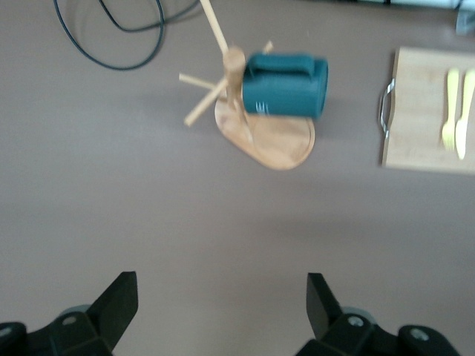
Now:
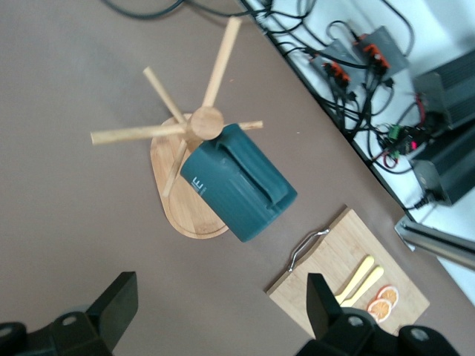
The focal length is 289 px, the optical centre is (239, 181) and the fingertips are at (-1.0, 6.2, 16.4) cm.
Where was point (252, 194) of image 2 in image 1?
[294, 83]
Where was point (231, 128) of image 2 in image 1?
[253, 55]
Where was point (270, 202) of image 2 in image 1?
[309, 76]
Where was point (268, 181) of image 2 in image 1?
[297, 64]
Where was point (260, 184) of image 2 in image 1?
[293, 70]
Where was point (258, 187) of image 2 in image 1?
[294, 73]
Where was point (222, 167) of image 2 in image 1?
[265, 84]
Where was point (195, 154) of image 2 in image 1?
[244, 91]
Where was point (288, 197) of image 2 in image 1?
[319, 62]
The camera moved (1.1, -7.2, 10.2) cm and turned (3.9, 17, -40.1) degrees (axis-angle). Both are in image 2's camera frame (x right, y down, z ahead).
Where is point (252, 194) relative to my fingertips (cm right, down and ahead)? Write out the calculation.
Same point in image 1: (294, 83)
Lens distortion: small
With the camera's turn undone = (294, 83) rotated by (-3.9, -17, 40.1) degrees = (255, 133)
Disparity in y = 133 − 194 = -61 px
Pixels from centre = 133 − 181 = -48 px
Depth = (focal length × move down − pixels from centre × move ahead) ÷ disparity = (289 × (-7.2) − (-48) × 10.2) ÷ (-61) = (-2080.8 − (-489.6)) ÷ (-61) = -1591.2 ÷ (-61) = 26.1 cm
Right of the camera = (x − centre x) × depth ÷ focal length = (252 − 239) × 26.1 ÷ 289 = 1.2 cm
Down from the camera = (y − centre y) × depth ÷ focal length = (194 − 181) × 26.1 ÷ 289 = 1.2 cm
Offset = (right, down, depth) − fingertips = (1.2, 1.2, 26.1) − (-1.0, 6.2, 16.4) = (2.2, -5.0, 9.7) cm
Is that point where the fingertips would close? no
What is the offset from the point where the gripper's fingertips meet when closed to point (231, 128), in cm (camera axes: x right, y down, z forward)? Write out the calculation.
Same point in image 1: (253, 55)
Lens distortion: small
With the camera's turn undone = (253, 55) rotated by (-3.9, -17, 40.1) degrees = (243, 86)
Disparity in y = 86 − 128 = -42 px
Pixels from centre = 86 − 181 = -95 px
Depth = (focal length × move down − pixels from centre × move ahead) ÷ disparity = (289 × (-7.2) − (-95) × 10.2) ÷ (-42) = (-2080.8 − (-969)) ÷ (-42) = -1111.8 ÷ (-42) = 26.5 cm
Right of the camera = (x − centre x) × depth ÷ focal length = (231 − 239) × 26.5 ÷ 289 = -0.7 cm
Down from the camera = (y − centre y) × depth ÷ focal length = (128 − 181) × 26.5 ÷ 289 = -4.9 cm
Offset = (right, down, depth) − fingertips = (-0.7, -4.9, 26.5) − (-1.0, 6.2, 16.4) = (0.3, -11.1, 10.1) cm
Is that point where the fingertips would close? no
